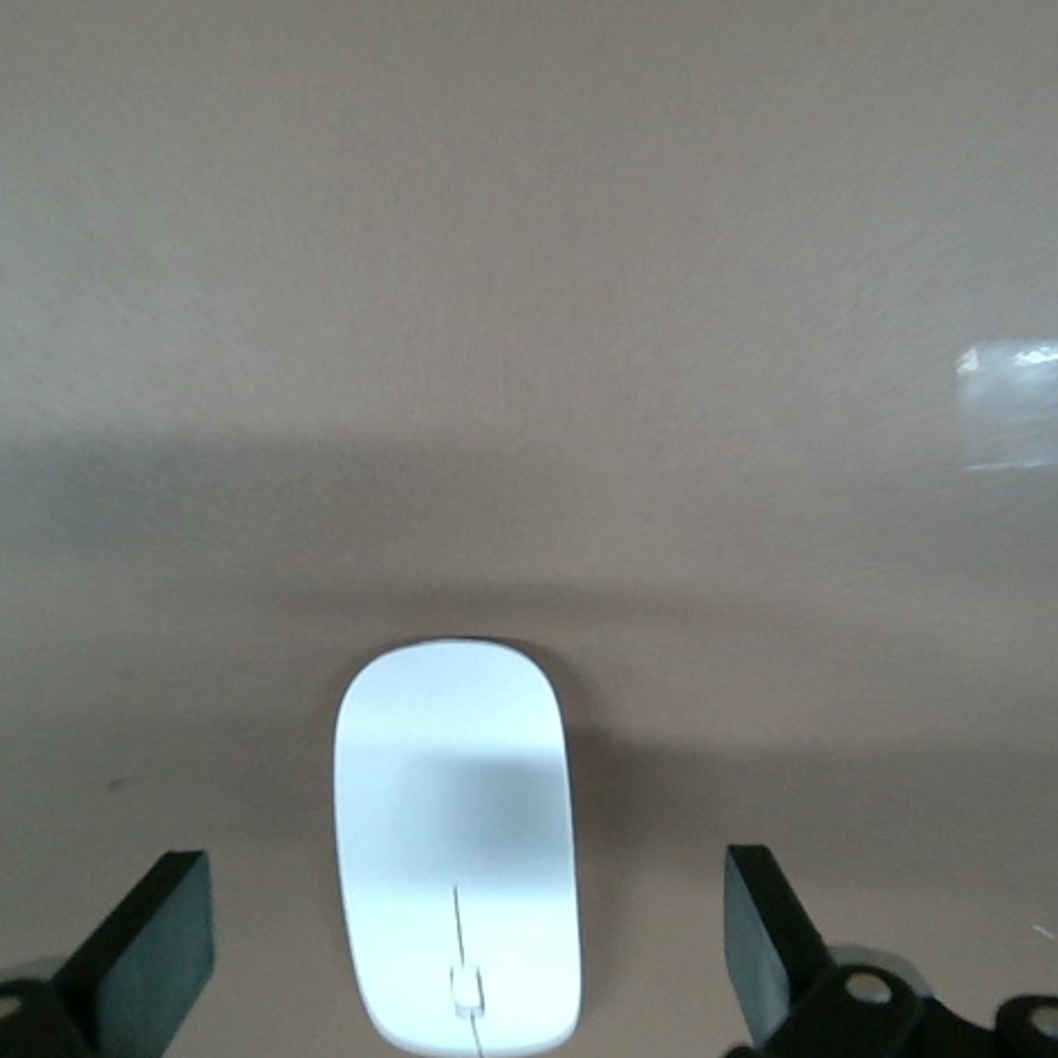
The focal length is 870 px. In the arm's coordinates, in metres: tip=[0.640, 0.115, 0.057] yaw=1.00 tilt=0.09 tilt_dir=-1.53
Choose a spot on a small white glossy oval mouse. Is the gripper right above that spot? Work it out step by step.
Small white glossy oval mouse: pixel (458, 875)
Going straight down, the gripper lands at: (505, 743)
Error right in the picture: about -0.013 m
Error up in the picture: about -0.037 m
Picture right, in the arm's axes = (cos(yaw), sin(yaw)) = (cos(1.00), sin(1.00)) = (0.540, 0.841)
Picture up, in the arm's axes = (-sin(yaw), cos(yaw)) = (-0.841, 0.540)
Move = error right * picture right + error up * picture up = -0.013 * (0.540, 0.841) + (-0.037) * (-0.841, 0.540) = (0.024, -0.031) m
Target = tip + move = (0.640, 0.115) + (0.024, -0.031) = (0.664, 0.084) m
Distance to move = sqrt(0.024^2 + (-0.031)^2) = 0.039 m
Lined up (within 0.02 m)? 0.039 >= 0.02, so no
